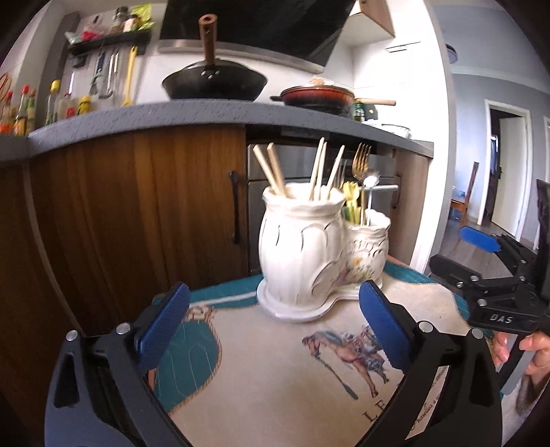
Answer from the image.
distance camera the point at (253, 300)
27.3 centimetres.

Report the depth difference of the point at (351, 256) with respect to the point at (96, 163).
-3.7 centimetres.

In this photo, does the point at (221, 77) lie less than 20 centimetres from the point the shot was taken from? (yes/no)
No.

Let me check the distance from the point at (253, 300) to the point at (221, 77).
55.8 centimetres.

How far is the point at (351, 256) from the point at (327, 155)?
35.9 centimetres.

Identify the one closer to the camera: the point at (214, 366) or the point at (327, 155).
The point at (214, 366).

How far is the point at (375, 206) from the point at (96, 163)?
79.8 centimetres.

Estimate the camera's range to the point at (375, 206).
68.5 centimetres.

